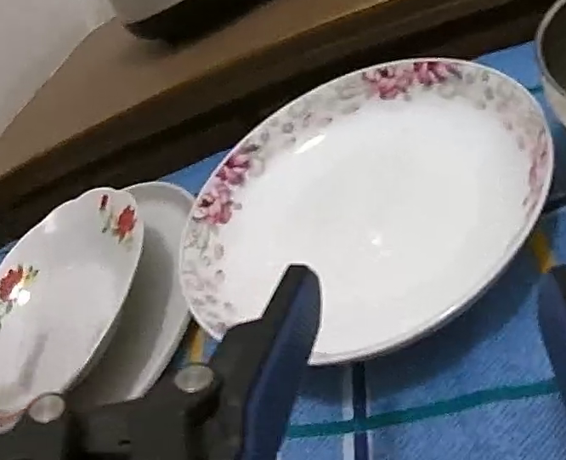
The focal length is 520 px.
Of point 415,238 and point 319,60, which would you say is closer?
point 415,238

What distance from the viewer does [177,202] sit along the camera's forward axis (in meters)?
0.332

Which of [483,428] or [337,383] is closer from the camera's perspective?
[483,428]

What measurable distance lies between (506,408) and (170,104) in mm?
307

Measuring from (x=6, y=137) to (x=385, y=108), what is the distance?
0.483 m

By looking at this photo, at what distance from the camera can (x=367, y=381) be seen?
190 mm

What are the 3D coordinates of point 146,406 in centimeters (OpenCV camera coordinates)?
(-2.3, 2.9, 8.0)

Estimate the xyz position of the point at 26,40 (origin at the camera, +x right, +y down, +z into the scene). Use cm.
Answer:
(-37.8, -24.0, 64.1)

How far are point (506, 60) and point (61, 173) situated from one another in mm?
376

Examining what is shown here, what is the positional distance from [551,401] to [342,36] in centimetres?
25.4

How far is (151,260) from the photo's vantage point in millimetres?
312

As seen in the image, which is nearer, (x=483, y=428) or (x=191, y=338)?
(x=483, y=428)

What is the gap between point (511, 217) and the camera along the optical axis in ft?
0.631

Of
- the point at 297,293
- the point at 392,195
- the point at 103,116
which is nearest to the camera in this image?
the point at 297,293

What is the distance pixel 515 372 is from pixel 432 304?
0.137ft

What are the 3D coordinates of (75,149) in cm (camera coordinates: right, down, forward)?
(-18.0, -6.0, 41.8)

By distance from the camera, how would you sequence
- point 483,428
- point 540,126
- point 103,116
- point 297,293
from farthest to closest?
point 103,116 > point 540,126 > point 483,428 > point 297,293

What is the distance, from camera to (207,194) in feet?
0.899

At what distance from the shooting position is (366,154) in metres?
0.269

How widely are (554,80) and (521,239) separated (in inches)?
2.20

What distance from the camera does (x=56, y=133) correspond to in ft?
1.455

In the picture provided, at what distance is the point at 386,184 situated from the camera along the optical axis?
251 millimetres

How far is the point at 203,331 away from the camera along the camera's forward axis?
250 mm
